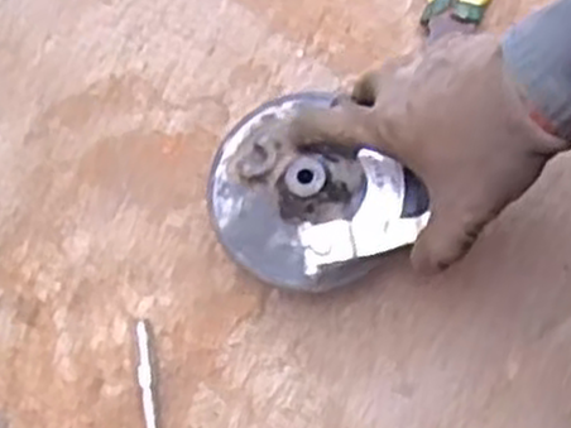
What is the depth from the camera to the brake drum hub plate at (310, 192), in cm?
62.4
